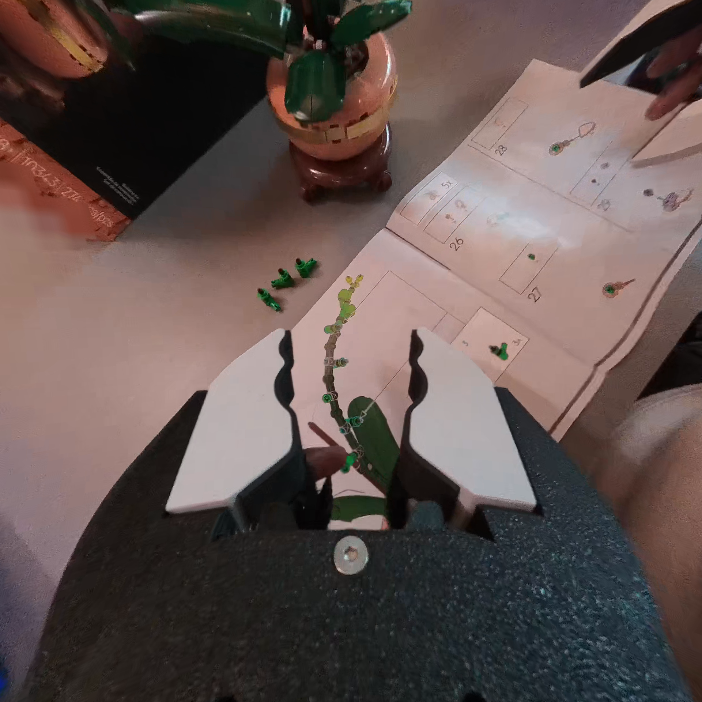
What distance separates the point at x=370, y=253 from the camera? Use a full sentence. -> The distance from the camera to the point at x=370, y=253 is 8.7 inches.
The point at x=638, y=93: more than 4 inches from the lens or not? -> yes
how far the point at x=481, y=398 from the point at x=626, y=412
Use a full sentence. -> The actual distance between the point at x=481, y=398 and the point at x=626, y=412 is close to 6.2 inches.
How far does the camera sit from the point at x=626, y=412? Use a full sentence. -> Along the camera's viewing axis, the point at x=626, y=412 is 7.0 inches out.
